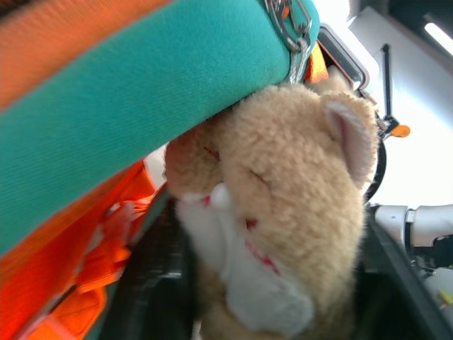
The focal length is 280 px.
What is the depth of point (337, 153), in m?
0.063
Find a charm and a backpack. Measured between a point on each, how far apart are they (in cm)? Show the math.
Charm: at (283, 227), depth: about 5.6 cm
Backpack: at (142, 93), depth: about 5.5 cm
Offset in the image plane: about 3.9 cm
Depth offset = 5.6 - 5.5 = 0.1 cm
Straight-line distance = sqrt(offset in the image plane^2 + depth offset^2) = sqrt(3.9^2 + 0.1^2) = 3.9 cm
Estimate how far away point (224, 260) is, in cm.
6.6
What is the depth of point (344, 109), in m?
0.061
